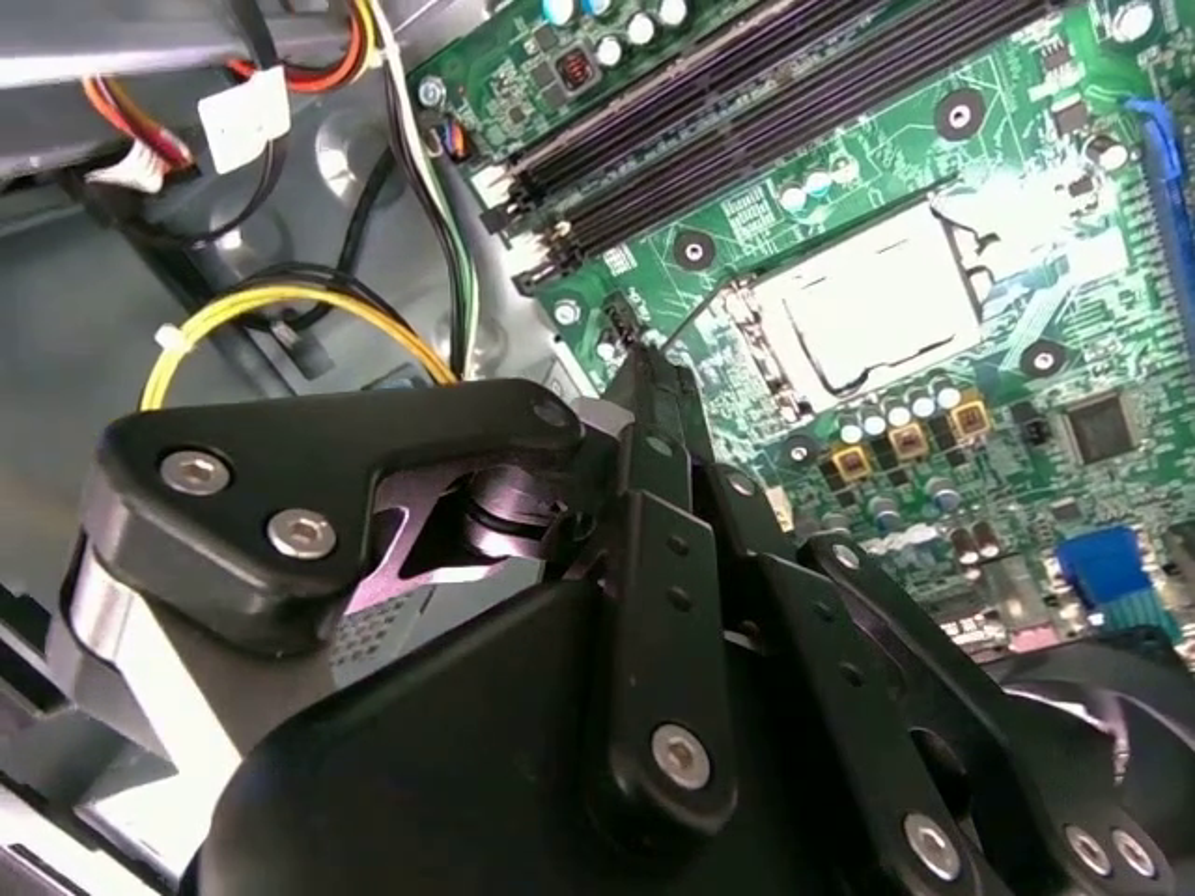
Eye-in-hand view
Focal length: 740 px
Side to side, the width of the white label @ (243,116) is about 1.3 centimeters.
